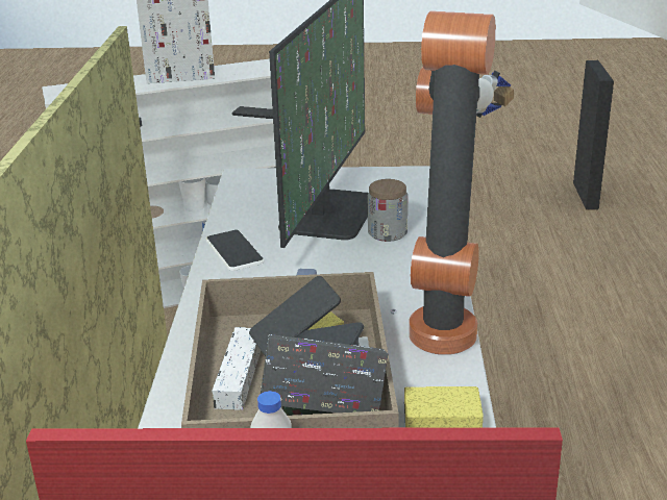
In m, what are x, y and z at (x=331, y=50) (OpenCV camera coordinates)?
(-0.003, -0.402, 1.905)

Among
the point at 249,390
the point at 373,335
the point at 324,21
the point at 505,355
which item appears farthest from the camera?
the point at 505,355

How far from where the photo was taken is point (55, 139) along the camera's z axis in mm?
1637

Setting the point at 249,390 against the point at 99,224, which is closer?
the point at 249,390

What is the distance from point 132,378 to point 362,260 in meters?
0.655

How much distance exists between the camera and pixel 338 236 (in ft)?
6.328

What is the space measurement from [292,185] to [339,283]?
218 mm

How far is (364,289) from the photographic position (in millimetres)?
1667

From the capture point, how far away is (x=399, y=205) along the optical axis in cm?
188.3

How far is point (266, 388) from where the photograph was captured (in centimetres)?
133.7

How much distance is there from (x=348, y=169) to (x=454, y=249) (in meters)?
0.794

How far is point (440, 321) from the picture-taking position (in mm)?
1554

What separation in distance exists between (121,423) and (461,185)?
39.50 inches

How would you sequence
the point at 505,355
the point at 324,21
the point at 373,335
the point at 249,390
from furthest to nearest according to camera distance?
1. the point at 505,355
2. the point at 324,21
3. the point at 373,335
4. the point at 249,390

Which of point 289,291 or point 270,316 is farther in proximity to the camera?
point 289,291

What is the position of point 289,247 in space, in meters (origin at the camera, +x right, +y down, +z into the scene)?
(-0.090, -0.005, 1.909)

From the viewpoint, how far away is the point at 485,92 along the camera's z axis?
182.3cm

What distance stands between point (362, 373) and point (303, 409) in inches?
4.17

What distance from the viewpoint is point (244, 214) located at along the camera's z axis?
2051 mm

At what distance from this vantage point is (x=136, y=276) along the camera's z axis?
2192mm

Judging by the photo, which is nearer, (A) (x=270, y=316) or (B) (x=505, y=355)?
(A) (x=270, y=316)

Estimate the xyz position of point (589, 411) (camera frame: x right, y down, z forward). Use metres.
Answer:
(0.712, 0.451, 2.631)
